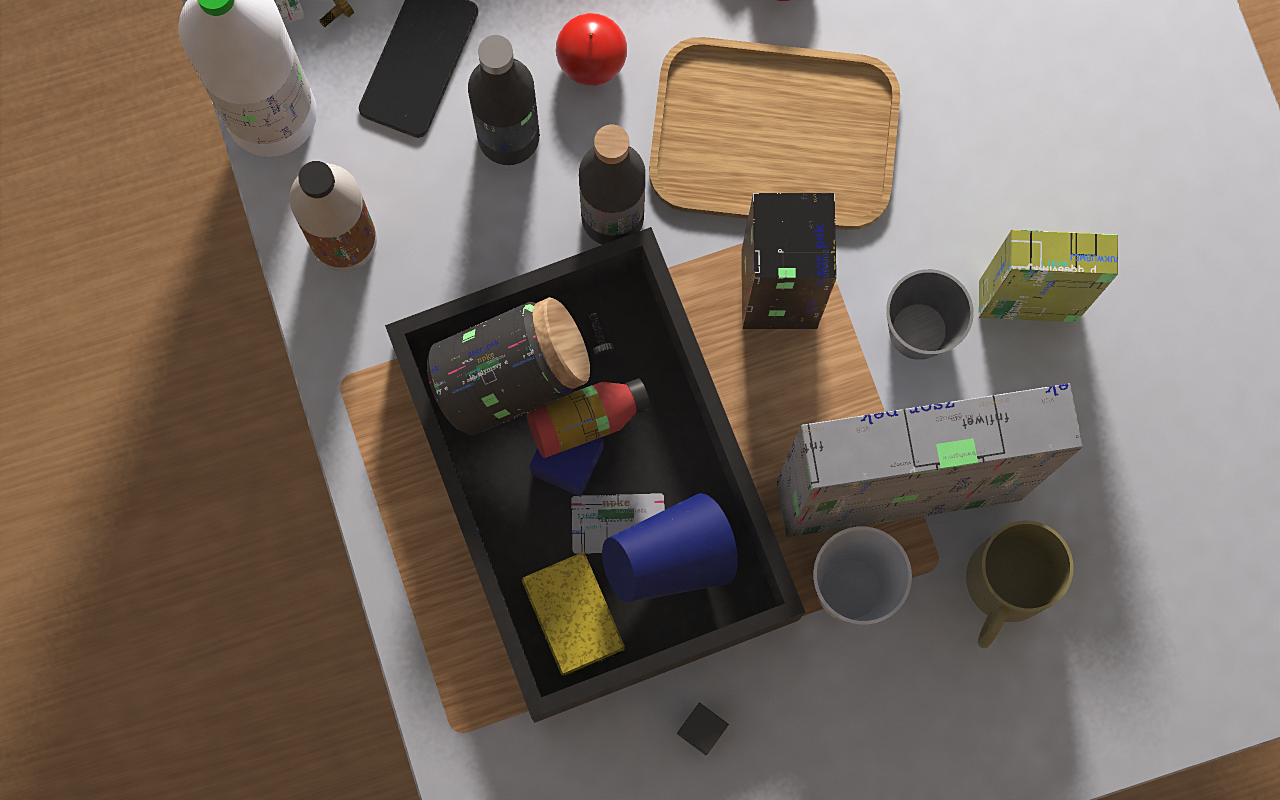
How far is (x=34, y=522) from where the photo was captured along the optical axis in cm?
279.1

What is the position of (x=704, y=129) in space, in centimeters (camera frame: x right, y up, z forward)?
(6.2, 26.0, 214.4)

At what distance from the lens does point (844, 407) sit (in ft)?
6.871

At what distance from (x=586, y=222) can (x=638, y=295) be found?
86mm

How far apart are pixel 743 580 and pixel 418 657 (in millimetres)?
307

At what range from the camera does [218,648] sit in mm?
2762

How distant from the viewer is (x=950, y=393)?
2.098 m

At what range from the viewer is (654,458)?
6.827ft

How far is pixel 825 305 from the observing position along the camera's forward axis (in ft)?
6.617

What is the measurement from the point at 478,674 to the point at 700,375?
13.43 inches

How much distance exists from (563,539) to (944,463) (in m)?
0.424

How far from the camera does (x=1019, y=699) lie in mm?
2043

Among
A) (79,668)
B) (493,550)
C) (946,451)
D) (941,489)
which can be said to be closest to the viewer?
(946,451)

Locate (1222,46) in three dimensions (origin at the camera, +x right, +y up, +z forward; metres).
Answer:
(0.566, 0.344, 2.168)

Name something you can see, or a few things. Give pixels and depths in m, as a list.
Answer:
- tray (773, 128): 2.145 m

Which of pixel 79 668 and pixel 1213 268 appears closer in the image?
pixel 1213 268

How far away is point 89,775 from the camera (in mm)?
2731

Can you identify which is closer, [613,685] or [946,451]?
[946,451]
